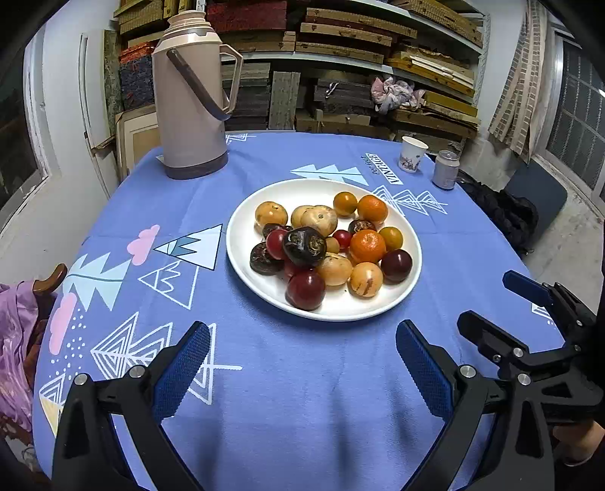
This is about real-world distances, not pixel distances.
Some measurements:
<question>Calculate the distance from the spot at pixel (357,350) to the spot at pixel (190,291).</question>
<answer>Estimated: 20.3 cm.</answer>
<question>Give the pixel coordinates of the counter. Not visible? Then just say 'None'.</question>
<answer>(302,396)</answer>
